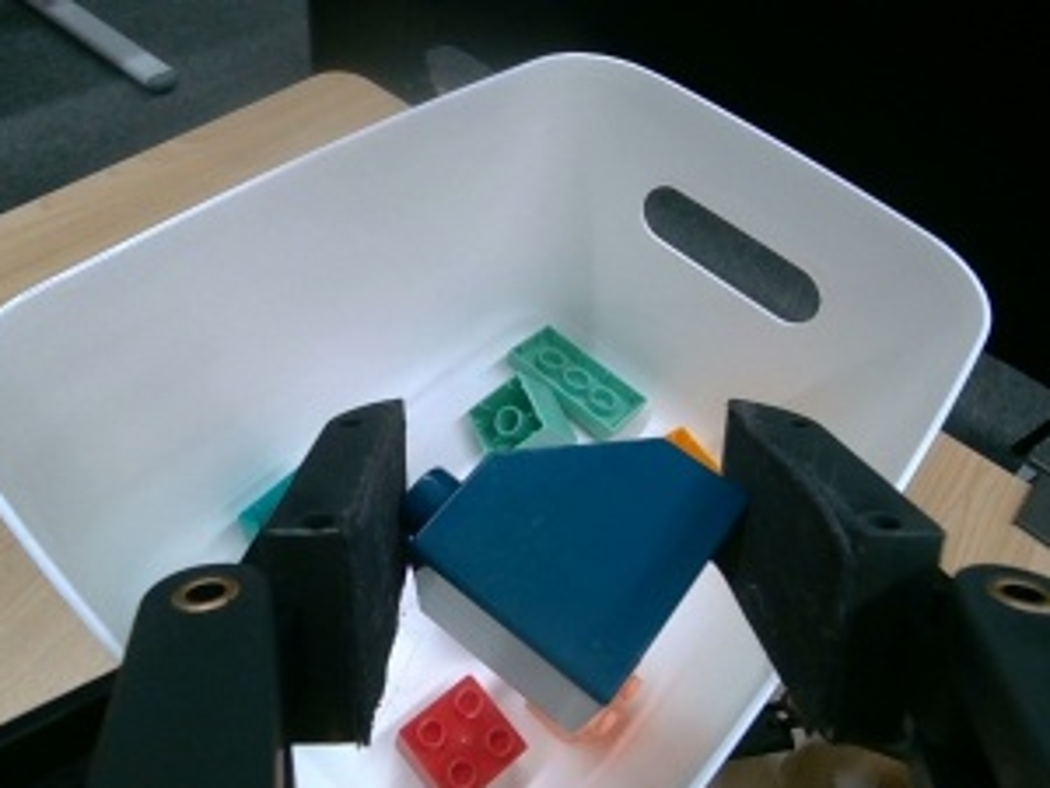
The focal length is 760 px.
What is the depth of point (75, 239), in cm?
38.8
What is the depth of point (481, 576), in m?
0.086
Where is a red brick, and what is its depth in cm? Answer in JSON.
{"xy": [460, 740], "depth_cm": 25.1}
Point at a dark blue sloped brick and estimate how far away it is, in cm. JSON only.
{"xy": [572, 558], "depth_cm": 8.8}
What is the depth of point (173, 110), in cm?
151.7
